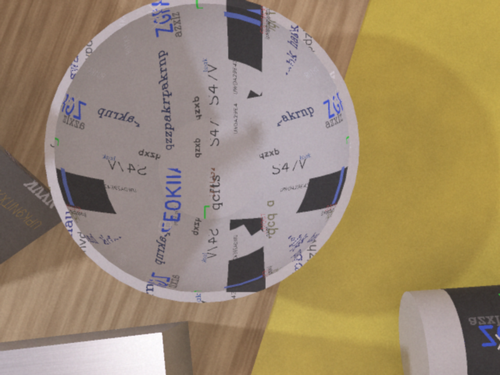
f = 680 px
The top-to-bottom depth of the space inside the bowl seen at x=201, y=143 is 5.5 cm.
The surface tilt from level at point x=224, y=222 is 46 deg.
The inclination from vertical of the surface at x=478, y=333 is 73 deg.
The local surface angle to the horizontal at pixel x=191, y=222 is 46 deg.
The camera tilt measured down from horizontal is 81 deg.
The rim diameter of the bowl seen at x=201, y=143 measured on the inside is 11.8 cm.
